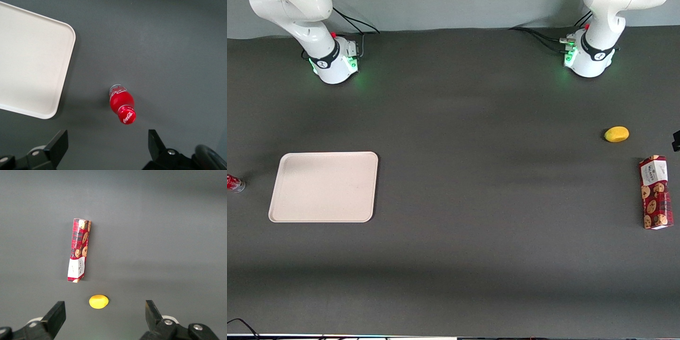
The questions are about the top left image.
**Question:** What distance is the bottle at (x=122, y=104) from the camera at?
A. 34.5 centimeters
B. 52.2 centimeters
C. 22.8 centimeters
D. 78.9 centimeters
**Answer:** C

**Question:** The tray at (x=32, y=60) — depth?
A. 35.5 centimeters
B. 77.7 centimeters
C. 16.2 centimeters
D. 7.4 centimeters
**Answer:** A

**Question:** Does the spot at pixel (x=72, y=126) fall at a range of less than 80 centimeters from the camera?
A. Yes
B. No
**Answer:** A

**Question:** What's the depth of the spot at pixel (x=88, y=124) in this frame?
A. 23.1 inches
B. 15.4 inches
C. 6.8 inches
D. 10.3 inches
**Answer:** B

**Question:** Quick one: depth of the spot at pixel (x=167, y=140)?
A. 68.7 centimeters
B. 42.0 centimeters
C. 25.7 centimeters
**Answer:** B

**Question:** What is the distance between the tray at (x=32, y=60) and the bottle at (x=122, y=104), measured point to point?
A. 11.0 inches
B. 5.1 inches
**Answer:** A

